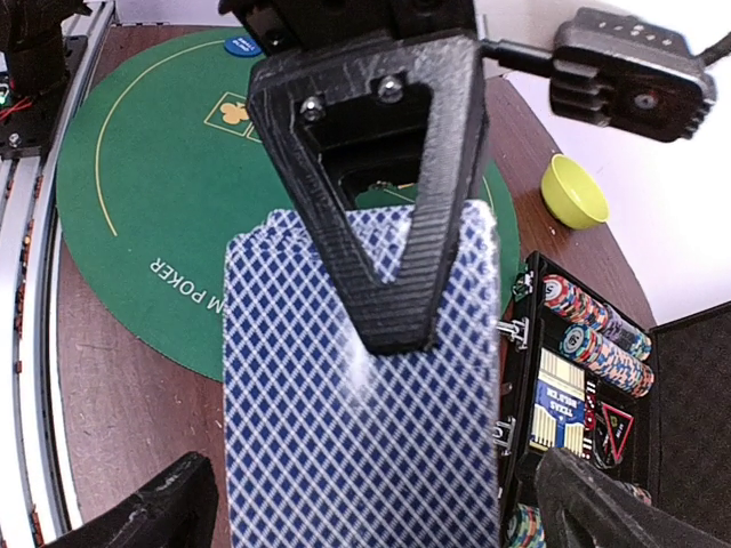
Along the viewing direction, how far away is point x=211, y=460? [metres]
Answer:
The range from the camera to point x=211, y=460 is 0.205 m.
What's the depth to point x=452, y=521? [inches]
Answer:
From the viewpoint of this photo, point x=452, y=521 is 2.9 in away.
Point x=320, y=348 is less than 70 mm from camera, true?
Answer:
no
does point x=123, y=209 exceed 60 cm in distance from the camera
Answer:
no
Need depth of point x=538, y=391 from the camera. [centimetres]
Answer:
From where the picture was taken, point x=538, y=391 is about 29.3 cm away.
